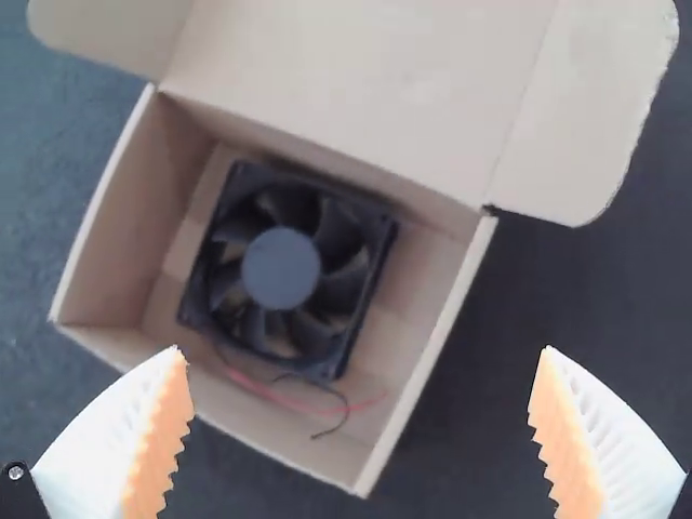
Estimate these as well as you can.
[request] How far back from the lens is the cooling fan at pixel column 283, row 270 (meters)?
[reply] That's 0.302 m.
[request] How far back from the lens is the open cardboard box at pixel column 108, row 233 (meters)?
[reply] That's 0.276 m.
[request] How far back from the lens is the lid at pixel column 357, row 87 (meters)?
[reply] That's 0.240 m.
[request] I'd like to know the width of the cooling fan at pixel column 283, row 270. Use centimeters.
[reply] 9.4 cm
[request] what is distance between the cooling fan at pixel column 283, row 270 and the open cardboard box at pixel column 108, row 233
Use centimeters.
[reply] Around 9.3 cm.
